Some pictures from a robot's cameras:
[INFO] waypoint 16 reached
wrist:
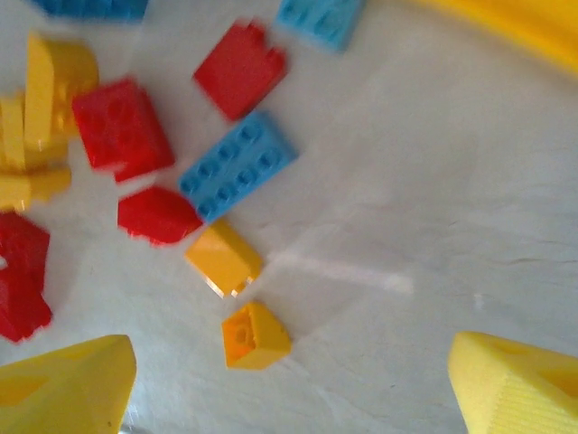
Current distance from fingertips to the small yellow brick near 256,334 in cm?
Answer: The fingertips are 13.0 cm from the small yellow brick near 256,334.
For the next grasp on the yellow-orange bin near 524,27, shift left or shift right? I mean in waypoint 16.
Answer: I'd say right.
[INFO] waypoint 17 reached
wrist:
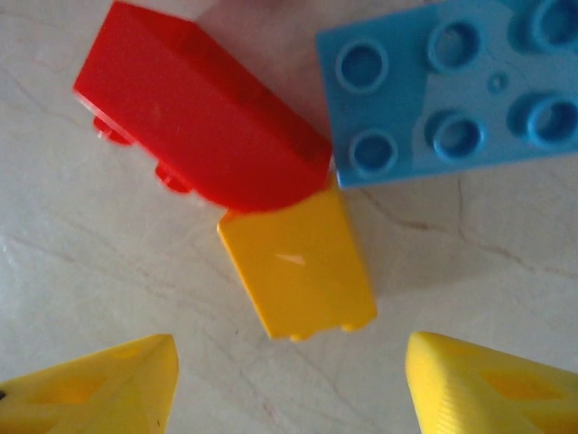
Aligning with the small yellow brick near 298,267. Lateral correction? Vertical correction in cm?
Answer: Just 0.2 cm right and 2.1 cm up.
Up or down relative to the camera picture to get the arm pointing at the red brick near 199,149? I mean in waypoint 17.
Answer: It's up.
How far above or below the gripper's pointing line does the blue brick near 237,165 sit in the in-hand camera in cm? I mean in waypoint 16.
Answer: Move 1.5 cm up.
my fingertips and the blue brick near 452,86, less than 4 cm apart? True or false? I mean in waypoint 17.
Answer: false
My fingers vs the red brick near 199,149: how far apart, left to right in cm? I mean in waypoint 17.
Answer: Looks like 1.7 cm left.
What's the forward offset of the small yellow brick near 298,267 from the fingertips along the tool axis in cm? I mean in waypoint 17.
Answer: 0.8 cm from the fingertips.
